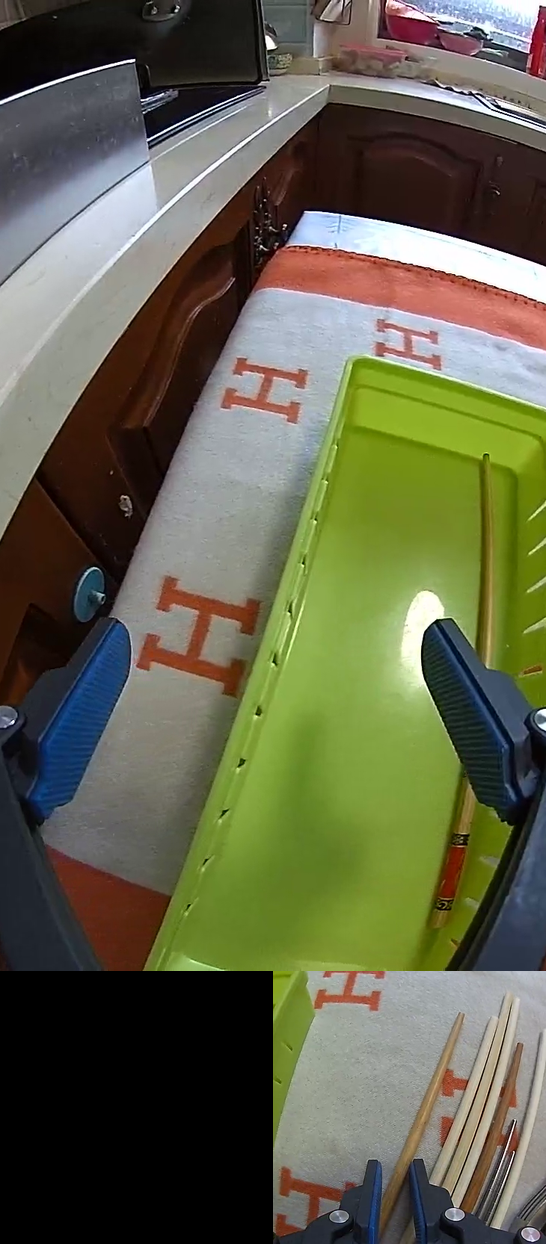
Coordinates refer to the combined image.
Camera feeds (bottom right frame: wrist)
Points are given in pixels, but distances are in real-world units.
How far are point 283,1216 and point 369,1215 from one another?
0.242 feet

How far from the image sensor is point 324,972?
0.154m

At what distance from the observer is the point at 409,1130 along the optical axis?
13.2cm

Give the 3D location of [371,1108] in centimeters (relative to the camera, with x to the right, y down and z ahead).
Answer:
(-2.1, 0.1, 13.4)

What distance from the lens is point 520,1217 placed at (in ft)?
0.394

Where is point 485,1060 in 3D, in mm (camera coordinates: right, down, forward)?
(46, -28, 142)

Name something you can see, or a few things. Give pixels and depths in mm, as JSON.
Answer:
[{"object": "brown chopstick", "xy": [428, 1098], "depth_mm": 135}]

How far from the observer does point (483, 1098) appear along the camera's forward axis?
0.136 meters

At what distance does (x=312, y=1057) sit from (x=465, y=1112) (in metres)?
0.096

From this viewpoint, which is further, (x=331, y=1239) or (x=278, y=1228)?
(x=278, y=1228)

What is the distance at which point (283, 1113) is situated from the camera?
0.431ft

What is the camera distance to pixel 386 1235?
0.391 feet

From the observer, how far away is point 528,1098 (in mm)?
138

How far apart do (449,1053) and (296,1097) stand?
94 millimetres

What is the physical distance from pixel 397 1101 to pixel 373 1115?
1.5cm

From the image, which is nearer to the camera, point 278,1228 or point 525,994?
point 278,1228

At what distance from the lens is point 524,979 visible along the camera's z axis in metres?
0.159

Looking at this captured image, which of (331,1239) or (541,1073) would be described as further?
(541,1073)
